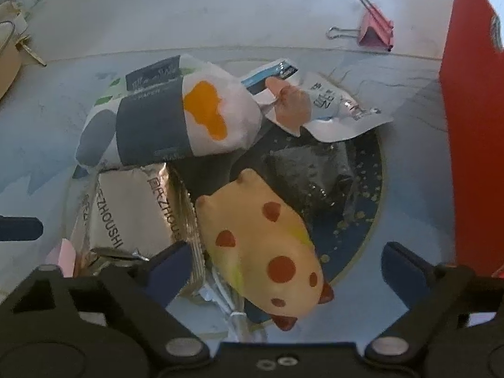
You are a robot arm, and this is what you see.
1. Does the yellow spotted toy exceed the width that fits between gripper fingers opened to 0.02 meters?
yep
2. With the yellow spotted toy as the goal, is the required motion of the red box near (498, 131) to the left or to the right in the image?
left
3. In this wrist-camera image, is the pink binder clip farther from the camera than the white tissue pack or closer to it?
farther
